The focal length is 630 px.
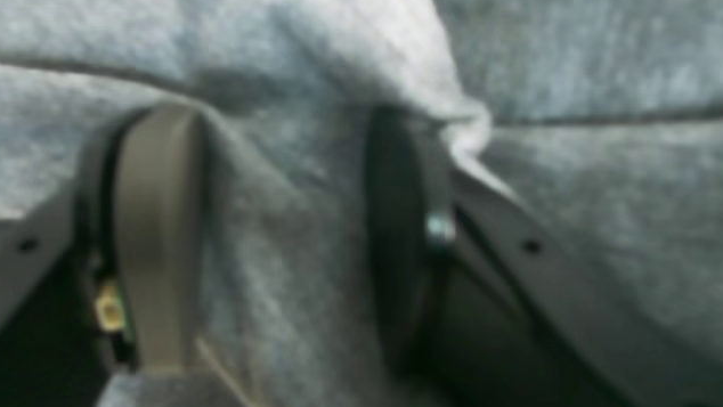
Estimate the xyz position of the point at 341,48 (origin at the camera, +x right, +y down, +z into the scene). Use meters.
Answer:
(-0.004, -0.025, 0.101)

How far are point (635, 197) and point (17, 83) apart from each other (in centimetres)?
10.3

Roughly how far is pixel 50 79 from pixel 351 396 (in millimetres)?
72

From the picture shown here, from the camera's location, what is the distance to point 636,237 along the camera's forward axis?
103 mm

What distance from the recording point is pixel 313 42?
3.99 inches

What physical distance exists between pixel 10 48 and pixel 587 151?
0.099m

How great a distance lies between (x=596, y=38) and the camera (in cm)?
10.6

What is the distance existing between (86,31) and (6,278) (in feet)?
0.162

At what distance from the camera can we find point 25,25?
0.334 feet

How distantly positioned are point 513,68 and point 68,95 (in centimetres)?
7.5

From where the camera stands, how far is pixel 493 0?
0.357 feet

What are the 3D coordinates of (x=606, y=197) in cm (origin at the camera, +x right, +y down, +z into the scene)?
(3.8, -0.1, 10.3)

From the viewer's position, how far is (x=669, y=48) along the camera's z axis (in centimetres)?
10.5

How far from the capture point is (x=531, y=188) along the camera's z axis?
105 millimetres

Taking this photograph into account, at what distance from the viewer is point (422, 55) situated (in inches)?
4.08

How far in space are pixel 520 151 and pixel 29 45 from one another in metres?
0.086

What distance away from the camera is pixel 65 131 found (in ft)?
0.333

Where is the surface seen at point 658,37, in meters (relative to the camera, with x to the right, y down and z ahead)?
(0.046, -0.026, 0.105)
